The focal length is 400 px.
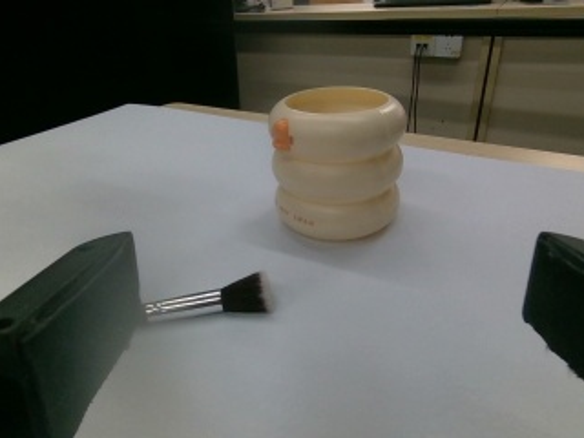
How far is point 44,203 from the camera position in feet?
1.283

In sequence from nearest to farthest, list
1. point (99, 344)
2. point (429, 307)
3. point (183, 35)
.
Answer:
point (99, 344), point (429, 307), point (183, 35)

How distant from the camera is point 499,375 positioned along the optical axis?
19.6cm

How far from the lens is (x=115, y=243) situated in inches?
2.87

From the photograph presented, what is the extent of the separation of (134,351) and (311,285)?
0.114 m

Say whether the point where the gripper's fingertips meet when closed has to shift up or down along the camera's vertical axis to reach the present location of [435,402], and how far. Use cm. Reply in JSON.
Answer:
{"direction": "down", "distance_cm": 7.9}

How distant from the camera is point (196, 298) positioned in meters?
0.242

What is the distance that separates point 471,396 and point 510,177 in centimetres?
26.2

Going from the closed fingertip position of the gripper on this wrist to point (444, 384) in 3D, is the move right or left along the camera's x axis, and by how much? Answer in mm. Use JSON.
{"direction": "right", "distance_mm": 65}

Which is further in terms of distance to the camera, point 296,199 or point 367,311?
point 296,199

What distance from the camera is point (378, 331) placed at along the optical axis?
225 millimetres

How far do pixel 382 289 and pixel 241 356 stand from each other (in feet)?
0.327

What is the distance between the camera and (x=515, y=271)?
0.263 meters

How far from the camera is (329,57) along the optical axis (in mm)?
1589

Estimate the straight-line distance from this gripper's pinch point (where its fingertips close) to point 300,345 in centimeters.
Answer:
12.5

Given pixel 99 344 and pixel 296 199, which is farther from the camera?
pixel 296 199

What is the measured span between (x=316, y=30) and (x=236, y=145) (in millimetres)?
879

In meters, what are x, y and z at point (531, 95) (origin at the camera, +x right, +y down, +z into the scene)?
(0.806, -0.413, 1.312)

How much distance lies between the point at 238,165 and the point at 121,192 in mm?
126

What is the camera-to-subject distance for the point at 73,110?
96.0 centimetres

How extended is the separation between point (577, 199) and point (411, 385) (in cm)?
25.5

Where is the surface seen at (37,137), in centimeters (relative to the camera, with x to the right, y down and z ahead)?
(-37.3, -11.9, 57.8)

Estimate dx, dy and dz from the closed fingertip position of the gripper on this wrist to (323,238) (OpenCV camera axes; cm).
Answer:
(1.4, 0.6, 18.7)

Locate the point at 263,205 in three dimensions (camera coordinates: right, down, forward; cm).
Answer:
(-2.6, -1.2, 36.3)

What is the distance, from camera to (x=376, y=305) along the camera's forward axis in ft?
0.800

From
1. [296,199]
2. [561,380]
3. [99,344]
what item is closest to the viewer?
[99,344]

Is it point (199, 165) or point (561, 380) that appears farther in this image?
point (199, 165)
